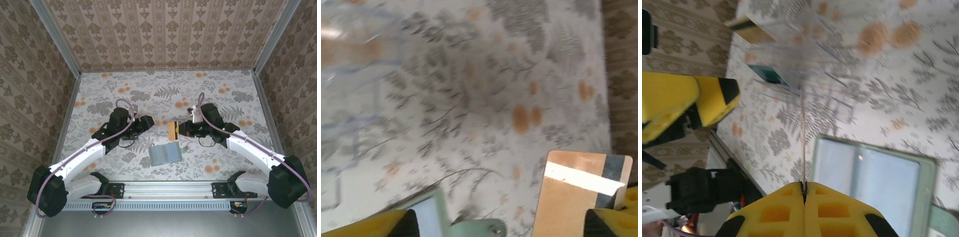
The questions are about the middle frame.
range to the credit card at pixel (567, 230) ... 17.7 centimeters
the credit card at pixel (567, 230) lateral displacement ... 3.8 centimeters to the right
